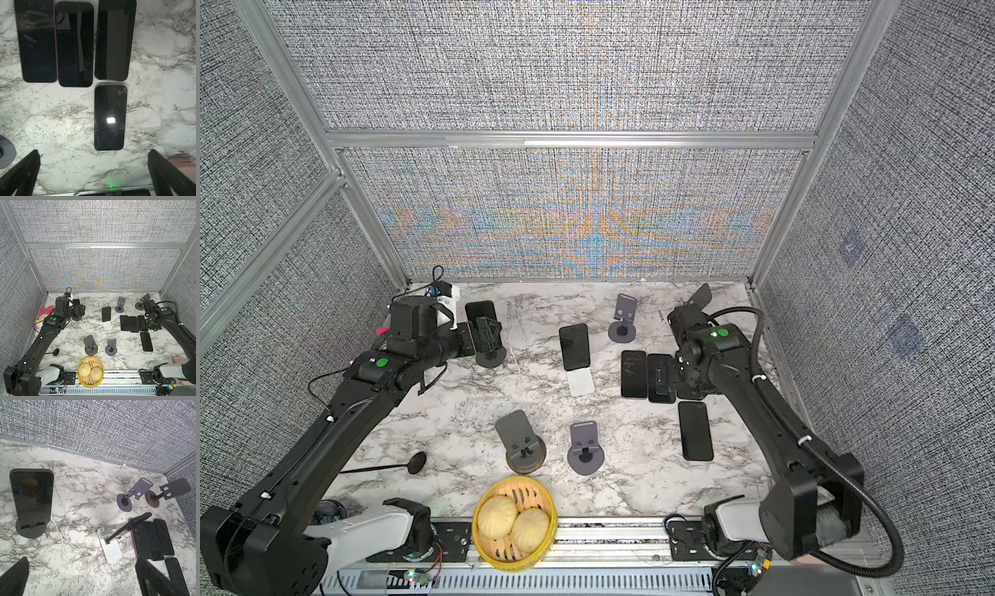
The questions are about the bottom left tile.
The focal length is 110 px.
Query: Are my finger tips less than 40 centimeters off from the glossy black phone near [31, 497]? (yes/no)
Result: yes
